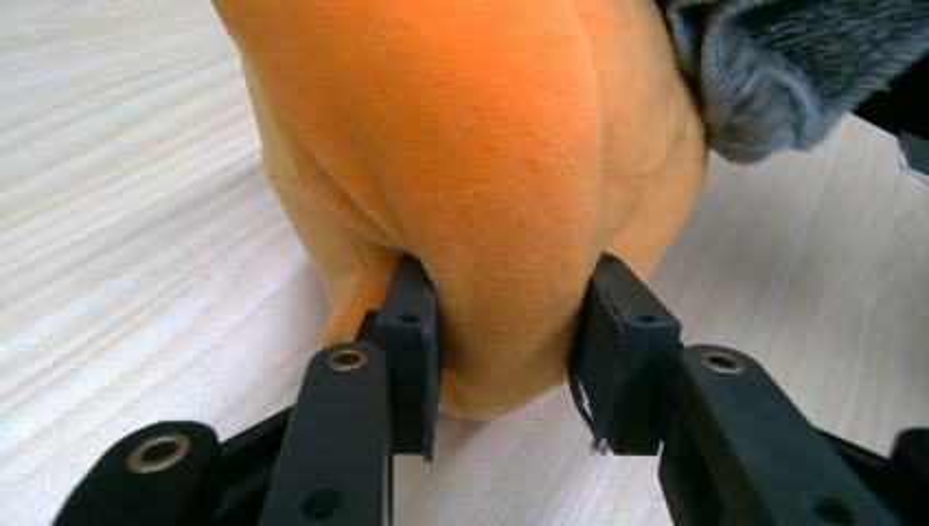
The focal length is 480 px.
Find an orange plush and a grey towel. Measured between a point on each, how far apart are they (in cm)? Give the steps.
Orange plush: at (483, 128), depth ≈ 7.4 cm
Grey towel: at (785, 60), depth ≈ 12.8 cm
Offset in the image plane ≈ 9.1 cm
Depth offset = 12.8 − 7.4 = 5.4 cm
Distance = √(offset in the image plane² + depth offset²) = √(9.1² + 5.4²) = 10.6 cm
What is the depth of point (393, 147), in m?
0.077
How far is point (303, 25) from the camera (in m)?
0.083
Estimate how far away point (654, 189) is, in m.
0.109
